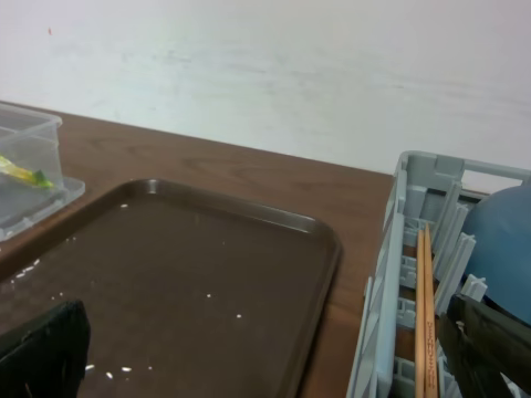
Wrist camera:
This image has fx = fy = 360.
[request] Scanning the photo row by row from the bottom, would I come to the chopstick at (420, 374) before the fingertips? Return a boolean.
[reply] True.
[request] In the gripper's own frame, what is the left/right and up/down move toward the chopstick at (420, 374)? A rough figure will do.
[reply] 0.12 m right and 0.15 m down.
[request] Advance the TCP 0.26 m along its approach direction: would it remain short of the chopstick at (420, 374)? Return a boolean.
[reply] False
